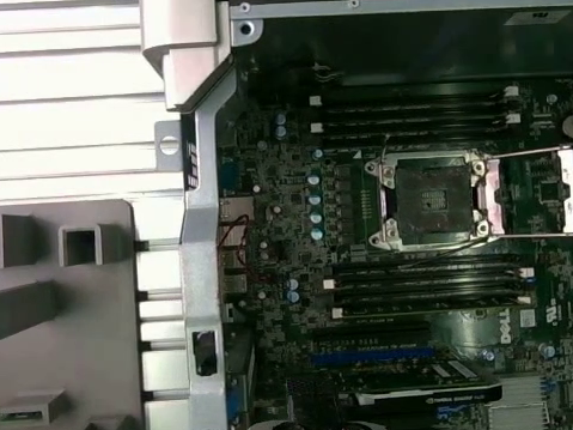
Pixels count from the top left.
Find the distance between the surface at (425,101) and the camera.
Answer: 36.4 centimetres
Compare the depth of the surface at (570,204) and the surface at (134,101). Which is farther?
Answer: The surface at (134,101)
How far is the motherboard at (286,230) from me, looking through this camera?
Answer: 36.1 centimetres
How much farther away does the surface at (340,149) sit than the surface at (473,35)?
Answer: 10.1 centimetres
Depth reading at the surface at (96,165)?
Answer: 37.9 centimetres
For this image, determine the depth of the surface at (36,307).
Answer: 34.4 centimetres
